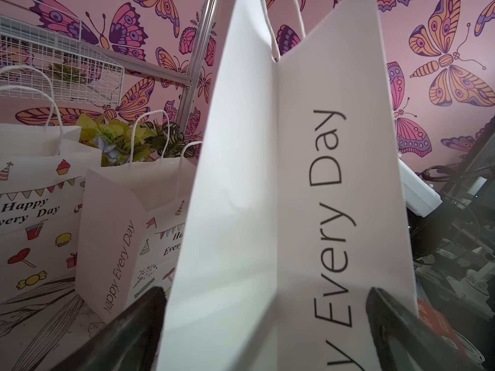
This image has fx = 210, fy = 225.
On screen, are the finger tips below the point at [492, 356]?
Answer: No
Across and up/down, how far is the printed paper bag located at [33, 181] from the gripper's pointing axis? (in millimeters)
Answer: Left: 364mm, down: 57mm
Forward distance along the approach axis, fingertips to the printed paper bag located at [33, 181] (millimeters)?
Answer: 226mm
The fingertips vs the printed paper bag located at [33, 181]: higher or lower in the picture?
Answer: Lower
